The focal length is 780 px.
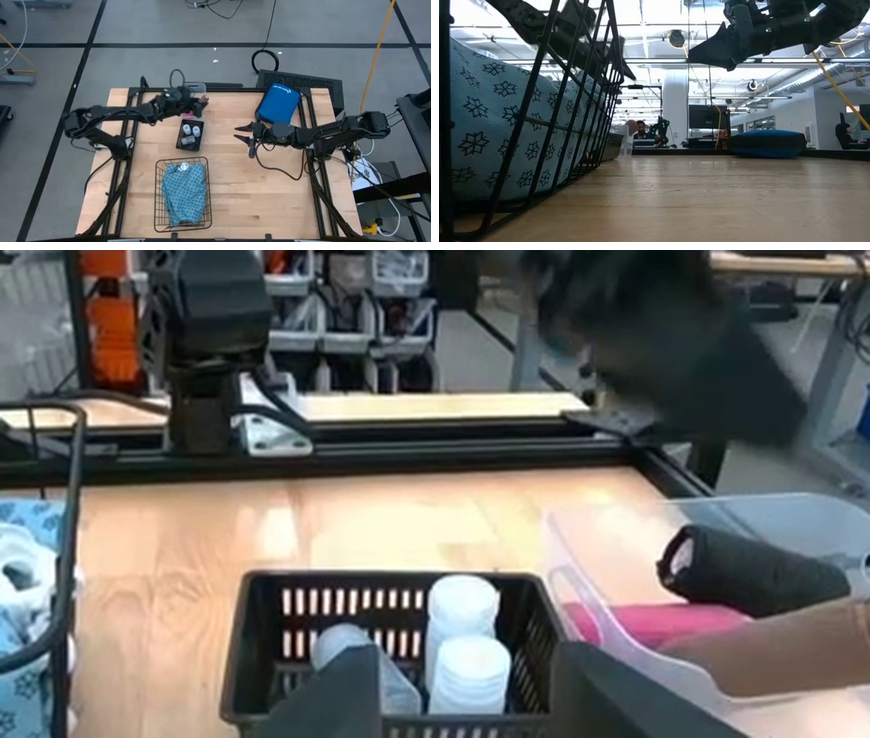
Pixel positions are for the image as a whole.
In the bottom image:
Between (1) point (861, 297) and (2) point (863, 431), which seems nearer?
(1) point (861, 297)

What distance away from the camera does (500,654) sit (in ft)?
1.110

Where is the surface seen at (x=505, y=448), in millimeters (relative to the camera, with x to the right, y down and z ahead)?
(56, -36, 643)

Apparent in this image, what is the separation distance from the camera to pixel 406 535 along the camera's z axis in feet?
1.772

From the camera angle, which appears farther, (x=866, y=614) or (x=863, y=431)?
(x=863, y=431)

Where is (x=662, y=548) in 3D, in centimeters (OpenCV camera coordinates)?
(13.7, 3.4, 48.1)

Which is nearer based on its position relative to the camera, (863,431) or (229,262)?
(229,262)

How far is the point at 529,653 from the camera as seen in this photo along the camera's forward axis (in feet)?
1.265

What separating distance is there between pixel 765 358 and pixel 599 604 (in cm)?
14.0

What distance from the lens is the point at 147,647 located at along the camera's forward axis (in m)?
0.410

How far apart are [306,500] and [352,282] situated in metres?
1.589

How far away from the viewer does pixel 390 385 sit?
2141 mm

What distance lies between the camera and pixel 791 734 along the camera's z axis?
35.1 centimetres

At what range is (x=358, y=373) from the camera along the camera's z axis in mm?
2141

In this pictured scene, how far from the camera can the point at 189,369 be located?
55.2 centimetres

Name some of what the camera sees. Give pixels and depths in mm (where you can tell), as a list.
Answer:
- small black block (750, 572): 431 mm
- brown roll (791, 654): 350 mm
- pink roll (650, 623)

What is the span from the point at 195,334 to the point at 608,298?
14.04 inches

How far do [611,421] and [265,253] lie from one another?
1.564 meters
